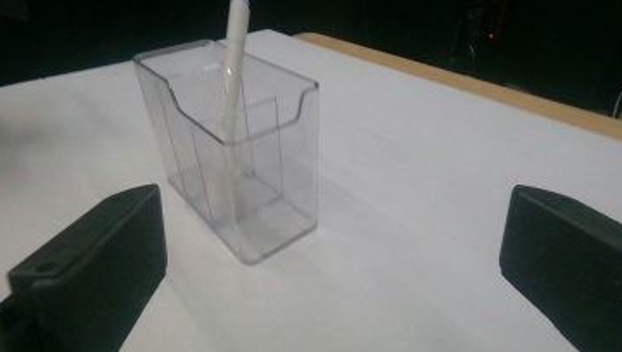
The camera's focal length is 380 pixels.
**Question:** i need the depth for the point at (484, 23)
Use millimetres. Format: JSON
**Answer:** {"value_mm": 1948}

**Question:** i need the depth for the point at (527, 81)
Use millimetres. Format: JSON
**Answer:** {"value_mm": 1879}

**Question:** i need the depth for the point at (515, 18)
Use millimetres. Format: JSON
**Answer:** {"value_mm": 1862}

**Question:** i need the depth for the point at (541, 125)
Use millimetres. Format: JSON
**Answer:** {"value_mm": 375}

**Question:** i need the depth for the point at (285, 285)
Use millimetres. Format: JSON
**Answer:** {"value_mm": 216}

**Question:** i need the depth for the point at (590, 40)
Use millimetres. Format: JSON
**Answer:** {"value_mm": 1554}

